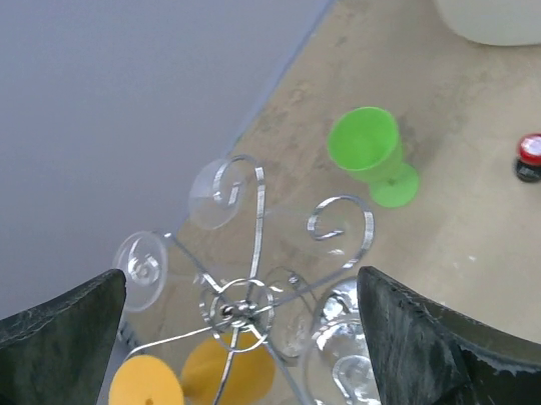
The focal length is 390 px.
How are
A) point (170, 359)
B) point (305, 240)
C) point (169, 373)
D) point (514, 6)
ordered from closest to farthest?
1. point (169, 373)
2. point (514, 6)
3. point (305, 240)
4. point (170, 359)

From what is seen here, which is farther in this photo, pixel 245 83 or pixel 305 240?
pixel 245 83

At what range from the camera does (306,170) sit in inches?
27.28

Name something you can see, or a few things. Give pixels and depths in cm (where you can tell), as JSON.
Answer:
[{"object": "green goblet", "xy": [367, 146], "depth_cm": 52.3}, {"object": "wine glass rack", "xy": [233, 312]}, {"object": "orange glass", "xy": [148, 402]}, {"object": "small red-capped bottle", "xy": [534, 158], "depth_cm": 45.9}]

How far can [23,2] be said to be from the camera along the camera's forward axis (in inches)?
18.74

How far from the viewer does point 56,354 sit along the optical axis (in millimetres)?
94

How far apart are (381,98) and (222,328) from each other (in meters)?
0.505

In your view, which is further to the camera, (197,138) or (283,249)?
(197,138)

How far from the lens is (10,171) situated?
554 millimetres

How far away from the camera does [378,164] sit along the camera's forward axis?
447 mm

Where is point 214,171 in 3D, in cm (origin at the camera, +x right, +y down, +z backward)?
(-4.7, -2.6, -33.2)

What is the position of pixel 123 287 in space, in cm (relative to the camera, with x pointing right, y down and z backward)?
(-5.6, 3.2, -14.6)

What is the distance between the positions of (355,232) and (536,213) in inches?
9.39

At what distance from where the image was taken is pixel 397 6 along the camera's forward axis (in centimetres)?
70.1

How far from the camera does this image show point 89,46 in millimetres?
548

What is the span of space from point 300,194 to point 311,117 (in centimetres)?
14.9

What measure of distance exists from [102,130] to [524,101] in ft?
2.056

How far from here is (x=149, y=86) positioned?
2.086ft
